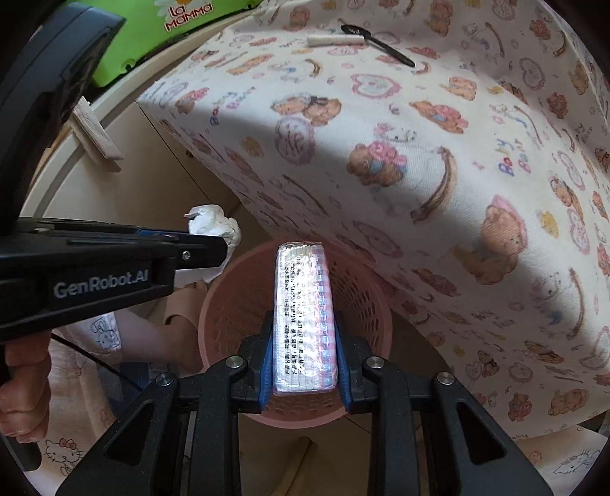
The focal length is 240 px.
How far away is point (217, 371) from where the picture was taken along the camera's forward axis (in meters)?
0.069

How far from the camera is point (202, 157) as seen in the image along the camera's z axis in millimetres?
216

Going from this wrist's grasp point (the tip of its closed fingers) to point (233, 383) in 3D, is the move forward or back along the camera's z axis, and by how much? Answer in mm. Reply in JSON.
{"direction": "back", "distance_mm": 61}

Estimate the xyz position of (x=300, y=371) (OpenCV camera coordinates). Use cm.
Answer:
(-0.2, 4.5, 8.4)

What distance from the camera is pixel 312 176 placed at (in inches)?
4.39

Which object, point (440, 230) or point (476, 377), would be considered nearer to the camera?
point (440, 230)

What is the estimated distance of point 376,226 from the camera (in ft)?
0.378

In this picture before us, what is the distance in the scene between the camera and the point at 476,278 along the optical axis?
0.274ft

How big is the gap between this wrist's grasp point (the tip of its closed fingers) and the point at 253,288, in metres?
0.249

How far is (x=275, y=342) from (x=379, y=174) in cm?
7.9

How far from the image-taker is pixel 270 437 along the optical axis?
0.391m

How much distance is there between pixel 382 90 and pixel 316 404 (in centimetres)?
33.8

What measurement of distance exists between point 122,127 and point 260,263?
31.1 cm

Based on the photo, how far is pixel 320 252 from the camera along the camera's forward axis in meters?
0.121

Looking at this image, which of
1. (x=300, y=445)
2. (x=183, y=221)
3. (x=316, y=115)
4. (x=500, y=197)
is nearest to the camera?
(x=500, y=197)

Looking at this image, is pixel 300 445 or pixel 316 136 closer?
pixel 316 136

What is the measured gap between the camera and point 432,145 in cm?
8.3

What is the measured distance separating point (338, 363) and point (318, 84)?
147mm

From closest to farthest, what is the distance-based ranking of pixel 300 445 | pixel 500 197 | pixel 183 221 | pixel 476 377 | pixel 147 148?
pixel 500 197 → pixel 476 377 → pixel 147 148 → pixel 300 445 → pixel 183 221

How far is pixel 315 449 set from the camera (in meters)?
0.360

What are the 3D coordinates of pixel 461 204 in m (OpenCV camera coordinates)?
(0.059, -0.020, 0.072)

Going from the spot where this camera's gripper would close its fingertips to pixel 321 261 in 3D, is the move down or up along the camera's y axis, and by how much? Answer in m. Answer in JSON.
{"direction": "up", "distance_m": 0.034}

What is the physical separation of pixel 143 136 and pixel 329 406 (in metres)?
0.479

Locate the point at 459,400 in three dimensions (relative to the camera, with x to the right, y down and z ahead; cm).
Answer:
(4.8, 4.5, 5.1)

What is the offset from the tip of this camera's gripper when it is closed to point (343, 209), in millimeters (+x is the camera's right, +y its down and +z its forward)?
(20, -62, -4)

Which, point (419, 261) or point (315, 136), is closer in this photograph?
point (315, 136)

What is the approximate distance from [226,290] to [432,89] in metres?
0.322
